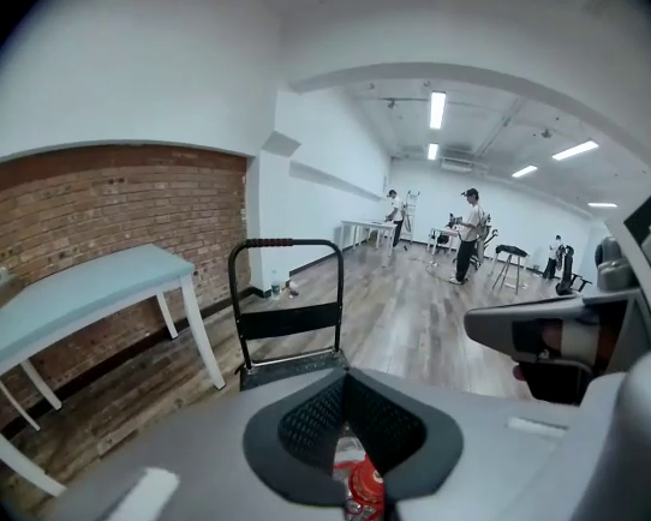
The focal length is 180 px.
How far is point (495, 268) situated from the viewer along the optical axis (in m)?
3.501

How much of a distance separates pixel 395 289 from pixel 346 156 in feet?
7.795

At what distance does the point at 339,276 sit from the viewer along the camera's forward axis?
80.4 centimetres

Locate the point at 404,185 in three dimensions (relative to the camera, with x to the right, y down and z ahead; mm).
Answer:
(2528, -2522, 5432)

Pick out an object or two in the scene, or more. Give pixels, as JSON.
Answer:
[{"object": "red cap", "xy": [368, 490]}]

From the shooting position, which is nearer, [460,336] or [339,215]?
[460,336]

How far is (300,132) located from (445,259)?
4106 mm

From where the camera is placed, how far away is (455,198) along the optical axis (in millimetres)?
4669

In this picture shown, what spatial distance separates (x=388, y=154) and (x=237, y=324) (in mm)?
6272

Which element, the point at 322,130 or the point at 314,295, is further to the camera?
the point at 322,130

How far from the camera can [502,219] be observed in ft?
13.039

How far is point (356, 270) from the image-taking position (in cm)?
274.0

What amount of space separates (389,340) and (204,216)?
1.745 metres

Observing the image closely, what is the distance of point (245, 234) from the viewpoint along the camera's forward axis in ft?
5.544

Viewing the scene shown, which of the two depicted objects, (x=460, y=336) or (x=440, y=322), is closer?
(x=460, y=336)

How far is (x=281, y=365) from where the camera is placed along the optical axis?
32.11 inches

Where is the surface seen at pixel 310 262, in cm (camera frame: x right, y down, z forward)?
(-23.1, 2.6, 276.2)

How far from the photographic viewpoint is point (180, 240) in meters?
1.157
